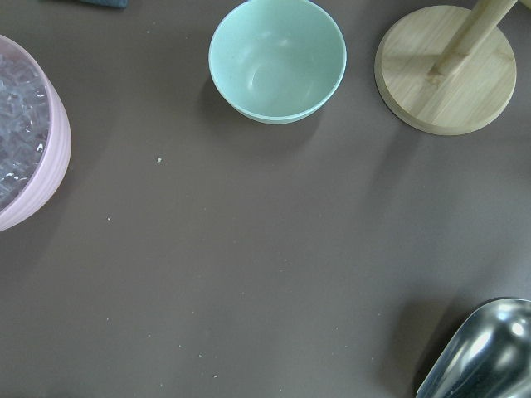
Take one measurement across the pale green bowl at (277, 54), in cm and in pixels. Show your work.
Physical span: about 13.2 cm
Opposite edges: (209, 61), (345, 61)
Apparent span = 345 - 209 = 136 px
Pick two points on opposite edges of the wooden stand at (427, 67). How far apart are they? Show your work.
Physical span: about 14.9 cm
Opposite edges: (375, 67), (515, 67)
Apparent span = 515 - 375 = 140 px
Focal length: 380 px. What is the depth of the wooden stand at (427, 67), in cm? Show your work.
Distance from the camera = focal length * physical span / apparent span = 380 * 14.9 / 140 = 40.4 cm
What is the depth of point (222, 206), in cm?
40.5
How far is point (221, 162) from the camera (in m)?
0.414
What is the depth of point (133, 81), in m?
0.436
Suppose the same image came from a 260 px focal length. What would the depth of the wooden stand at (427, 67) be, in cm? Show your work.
Distance from the camera = focal length * physical span / apparent span = 260 * 14.9 / 140 = 27.7 cm
